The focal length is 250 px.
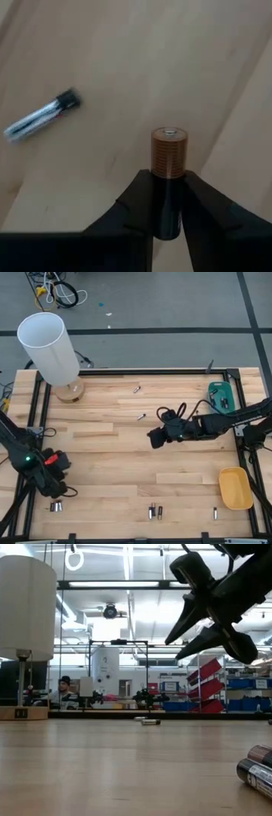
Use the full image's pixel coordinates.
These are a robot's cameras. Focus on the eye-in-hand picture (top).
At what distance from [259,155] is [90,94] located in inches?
4.40

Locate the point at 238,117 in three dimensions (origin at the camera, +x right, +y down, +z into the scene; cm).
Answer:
(6.3, -1.1, 14.9)

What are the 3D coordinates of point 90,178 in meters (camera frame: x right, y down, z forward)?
(-0.027, 0.025, 0.146)

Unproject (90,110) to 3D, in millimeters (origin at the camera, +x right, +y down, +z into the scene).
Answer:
(-26, -14, 141)

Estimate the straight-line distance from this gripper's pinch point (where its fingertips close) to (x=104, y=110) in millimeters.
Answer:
57

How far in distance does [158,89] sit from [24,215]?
0.11 m

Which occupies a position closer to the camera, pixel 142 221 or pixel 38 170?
pixel 142 221

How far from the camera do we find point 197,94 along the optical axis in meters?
0.15

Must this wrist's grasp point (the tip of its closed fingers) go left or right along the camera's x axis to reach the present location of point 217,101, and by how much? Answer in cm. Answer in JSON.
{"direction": "right", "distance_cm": 3.6}

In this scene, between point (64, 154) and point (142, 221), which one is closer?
point (142, 221)

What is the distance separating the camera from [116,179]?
0.15 metres

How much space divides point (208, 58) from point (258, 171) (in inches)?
3.08

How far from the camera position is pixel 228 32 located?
144mm

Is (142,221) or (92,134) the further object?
(92,134)

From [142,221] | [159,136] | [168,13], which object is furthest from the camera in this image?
[168,13]

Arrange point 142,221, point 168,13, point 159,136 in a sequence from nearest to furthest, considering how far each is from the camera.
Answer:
point 142,221, point 159,136, point 168,13

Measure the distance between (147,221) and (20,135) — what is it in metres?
0.10

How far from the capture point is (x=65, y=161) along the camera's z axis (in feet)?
0.47

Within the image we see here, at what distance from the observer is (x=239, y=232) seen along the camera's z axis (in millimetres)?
55

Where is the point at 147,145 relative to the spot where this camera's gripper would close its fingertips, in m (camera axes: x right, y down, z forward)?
(-0.006, -0.015, 0.037)

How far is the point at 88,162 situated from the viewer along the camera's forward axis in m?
0.14

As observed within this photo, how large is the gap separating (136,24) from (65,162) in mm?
89

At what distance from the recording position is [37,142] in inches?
5.54

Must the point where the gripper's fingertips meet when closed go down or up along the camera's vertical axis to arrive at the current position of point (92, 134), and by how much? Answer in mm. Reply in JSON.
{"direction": "up", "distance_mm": 21}

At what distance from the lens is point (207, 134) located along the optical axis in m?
0.15

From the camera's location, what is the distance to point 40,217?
145 millimetres

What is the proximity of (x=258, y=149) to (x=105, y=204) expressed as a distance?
0.10 meters
